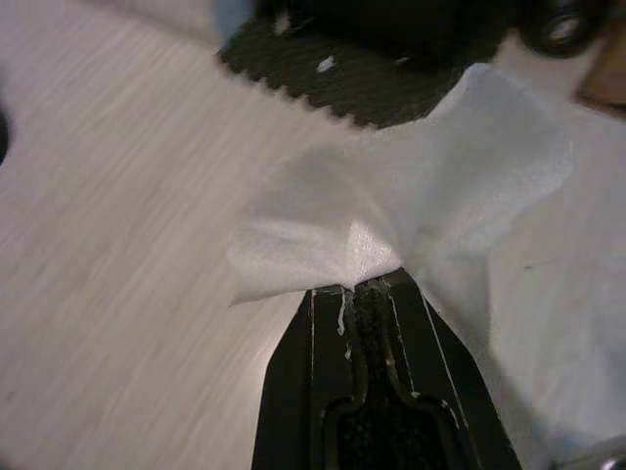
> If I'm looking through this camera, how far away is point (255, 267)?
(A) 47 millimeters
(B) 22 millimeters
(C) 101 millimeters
(C)
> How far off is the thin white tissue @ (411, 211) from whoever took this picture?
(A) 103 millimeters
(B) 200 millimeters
(A)
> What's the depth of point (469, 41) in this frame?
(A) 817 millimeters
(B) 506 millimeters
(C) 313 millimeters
(A)
